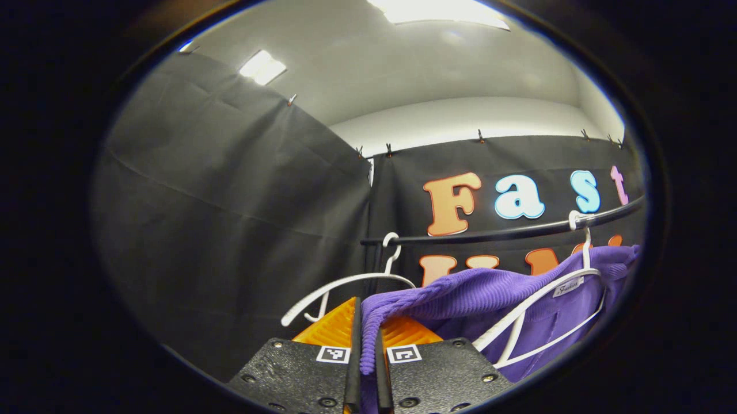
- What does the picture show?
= A gripper is holding part of a purple ribbed garment near white hangers on a black rail, with black sheeting and colourful letters behind.
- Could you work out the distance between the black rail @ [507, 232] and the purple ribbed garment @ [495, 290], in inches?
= 5.2
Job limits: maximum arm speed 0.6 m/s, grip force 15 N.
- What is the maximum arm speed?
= 0.6 m/s
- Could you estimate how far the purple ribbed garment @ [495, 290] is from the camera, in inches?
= 4.0
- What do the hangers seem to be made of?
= They seem to be made of white plastic.
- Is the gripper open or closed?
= The gripper looks nearly closed, with its jaws close together.
